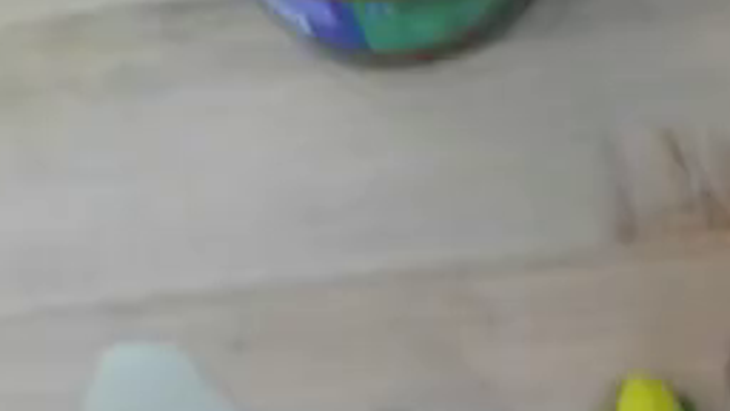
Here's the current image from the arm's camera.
For this image, determine the depth of the point at (297, 346).
16.2 inches
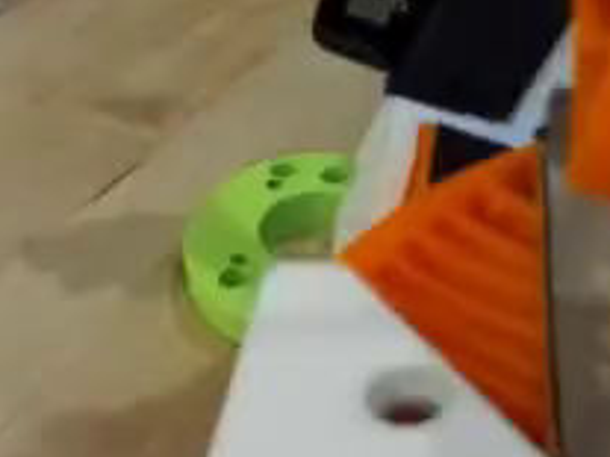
For this image, determine the depth of the point at (204, 196).
17.2 inches
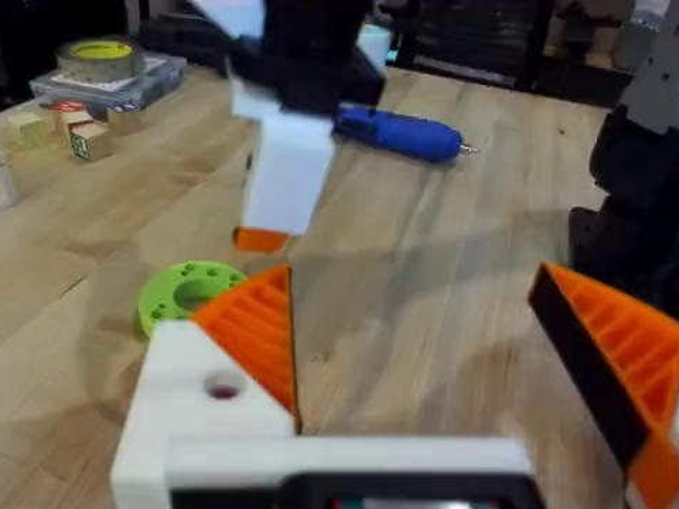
For this image, determine the depth of the disc at (188, 294).
15.5 inches
